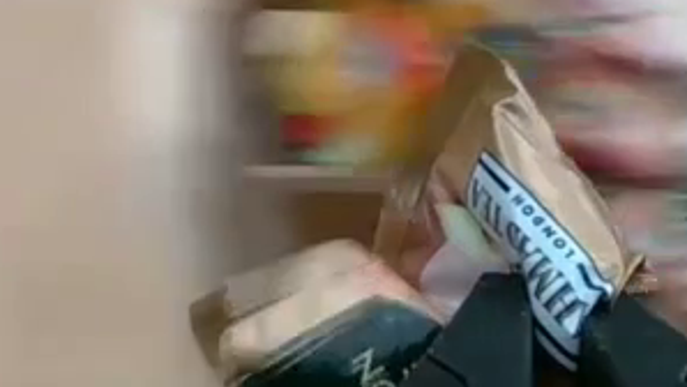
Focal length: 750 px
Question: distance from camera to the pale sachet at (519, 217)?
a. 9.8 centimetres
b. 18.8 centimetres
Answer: a

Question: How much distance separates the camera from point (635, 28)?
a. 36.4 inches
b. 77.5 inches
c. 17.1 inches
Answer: c

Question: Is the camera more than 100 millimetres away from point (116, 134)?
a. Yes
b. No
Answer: a

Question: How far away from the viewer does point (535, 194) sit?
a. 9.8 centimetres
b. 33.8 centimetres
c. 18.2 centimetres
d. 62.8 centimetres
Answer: a

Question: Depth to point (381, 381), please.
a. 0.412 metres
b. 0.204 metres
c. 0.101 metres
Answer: c

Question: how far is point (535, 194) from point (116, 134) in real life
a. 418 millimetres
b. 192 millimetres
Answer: b

